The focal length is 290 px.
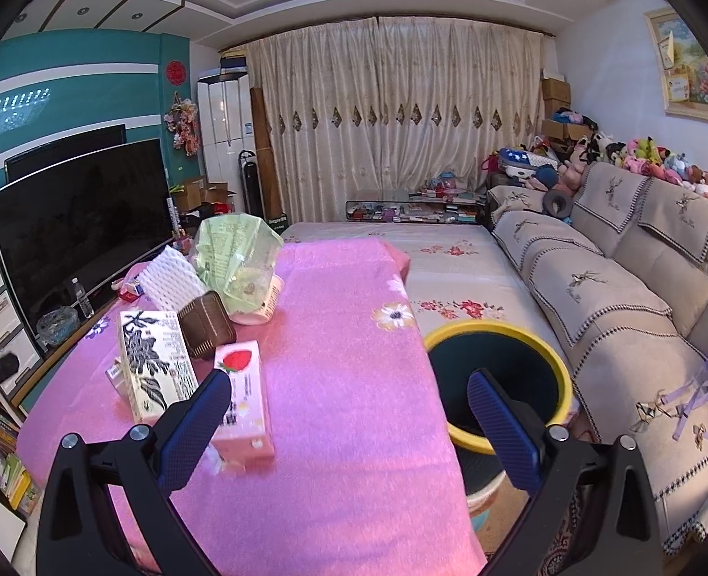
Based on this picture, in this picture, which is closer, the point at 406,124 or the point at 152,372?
the point at 152,372

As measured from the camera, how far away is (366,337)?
0.359 meters

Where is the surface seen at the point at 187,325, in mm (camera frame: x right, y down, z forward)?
(-186, 41, 282)

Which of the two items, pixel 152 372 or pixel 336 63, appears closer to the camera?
pixel 152 372

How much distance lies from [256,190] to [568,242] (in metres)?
2.485

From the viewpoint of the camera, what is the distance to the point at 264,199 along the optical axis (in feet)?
8.993

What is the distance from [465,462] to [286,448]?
0.225 m

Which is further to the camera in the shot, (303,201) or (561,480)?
(303,201)

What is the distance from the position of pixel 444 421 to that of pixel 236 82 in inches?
118.83

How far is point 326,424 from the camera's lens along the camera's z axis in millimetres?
248

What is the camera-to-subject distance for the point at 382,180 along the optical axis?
2860 mm

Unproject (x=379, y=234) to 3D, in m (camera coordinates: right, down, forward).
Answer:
(0.203, -0.430, 2.283)

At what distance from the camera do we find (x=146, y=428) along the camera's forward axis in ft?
0.199

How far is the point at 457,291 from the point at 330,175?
6.543ft

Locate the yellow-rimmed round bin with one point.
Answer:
(497, 384)

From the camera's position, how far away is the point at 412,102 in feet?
7.678

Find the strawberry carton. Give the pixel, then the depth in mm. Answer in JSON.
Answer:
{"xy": [242, 388], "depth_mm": 240}

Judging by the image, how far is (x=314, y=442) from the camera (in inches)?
9.10

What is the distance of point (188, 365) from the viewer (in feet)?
0.835
